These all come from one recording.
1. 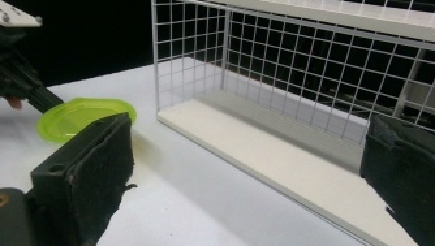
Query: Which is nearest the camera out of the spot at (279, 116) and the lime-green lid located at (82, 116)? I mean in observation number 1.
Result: the lime-green lid located at (82, 116)
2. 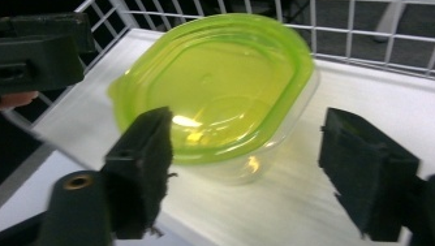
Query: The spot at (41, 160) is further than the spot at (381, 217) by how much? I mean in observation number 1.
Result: 0.06 metres
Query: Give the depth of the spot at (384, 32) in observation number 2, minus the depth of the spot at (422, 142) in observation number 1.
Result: 1.24 metres
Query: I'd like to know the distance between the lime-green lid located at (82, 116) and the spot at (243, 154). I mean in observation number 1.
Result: 0.20 metres
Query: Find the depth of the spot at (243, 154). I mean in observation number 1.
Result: 0.37 metres
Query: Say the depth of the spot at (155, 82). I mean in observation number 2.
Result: 0.16 metres
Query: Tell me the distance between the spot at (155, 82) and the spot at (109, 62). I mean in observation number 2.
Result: 0.17 metres
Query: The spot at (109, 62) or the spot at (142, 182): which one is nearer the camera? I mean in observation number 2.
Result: the spot at (142, 182)
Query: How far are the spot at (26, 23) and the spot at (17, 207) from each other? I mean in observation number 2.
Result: 0.45 metres
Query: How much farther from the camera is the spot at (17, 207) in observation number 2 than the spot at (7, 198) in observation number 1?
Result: 0.42 metres
